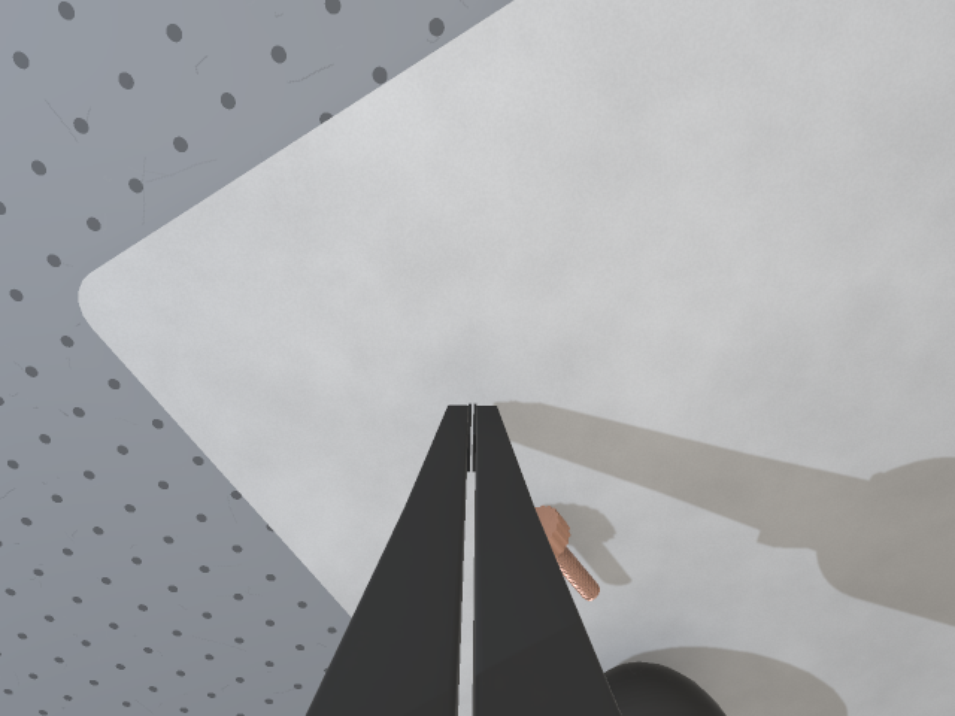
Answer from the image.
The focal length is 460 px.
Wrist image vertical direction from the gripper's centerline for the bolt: Down
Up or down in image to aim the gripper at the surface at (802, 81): Up
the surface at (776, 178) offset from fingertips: Right by 0.087 m / up by 0.073 m / forward by 0.011 m
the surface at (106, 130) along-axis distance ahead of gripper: 0.011 m
